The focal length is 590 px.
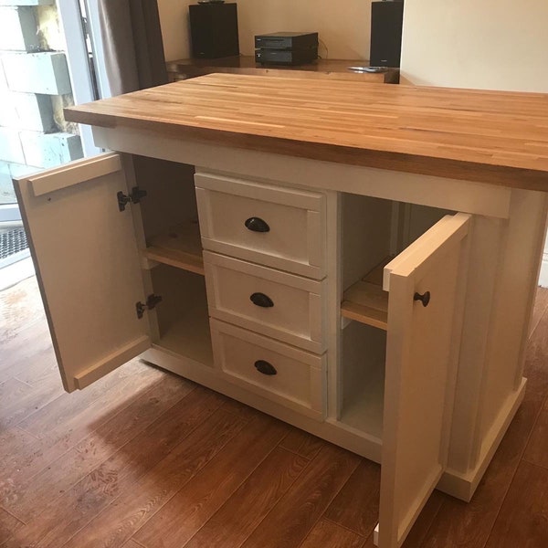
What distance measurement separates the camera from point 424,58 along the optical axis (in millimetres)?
2164

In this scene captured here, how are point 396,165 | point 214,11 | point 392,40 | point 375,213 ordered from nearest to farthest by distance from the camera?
point 396,165 → point 375,213 → point 392,40 → point 214,11

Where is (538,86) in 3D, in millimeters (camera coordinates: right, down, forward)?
(886, -629, 1972)

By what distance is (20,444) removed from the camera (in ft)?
5.33

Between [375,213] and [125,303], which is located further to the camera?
[125,303]

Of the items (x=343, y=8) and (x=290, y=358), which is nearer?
(x=290, y=358)

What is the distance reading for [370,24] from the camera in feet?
8.70

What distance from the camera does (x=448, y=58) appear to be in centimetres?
211

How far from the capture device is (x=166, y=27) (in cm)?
286

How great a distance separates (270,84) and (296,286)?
27.7 inches

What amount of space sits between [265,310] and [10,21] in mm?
2233

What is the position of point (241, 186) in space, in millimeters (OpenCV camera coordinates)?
(-75, -201, 1357)

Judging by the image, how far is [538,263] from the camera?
1.43 metres

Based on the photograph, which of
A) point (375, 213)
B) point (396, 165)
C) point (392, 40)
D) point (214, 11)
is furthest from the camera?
point (214, 11)

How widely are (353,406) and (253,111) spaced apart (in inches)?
31.6

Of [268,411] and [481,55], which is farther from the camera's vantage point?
[481,55]

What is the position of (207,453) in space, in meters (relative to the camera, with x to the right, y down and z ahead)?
(-0.18, 0.48, 1.57)

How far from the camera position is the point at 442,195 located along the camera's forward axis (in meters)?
1.08

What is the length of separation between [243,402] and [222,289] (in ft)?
1.26

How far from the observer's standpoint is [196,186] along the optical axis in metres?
1.46

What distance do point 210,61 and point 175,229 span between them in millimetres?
1307

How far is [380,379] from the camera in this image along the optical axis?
1677 mm

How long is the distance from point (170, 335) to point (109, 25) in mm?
1322
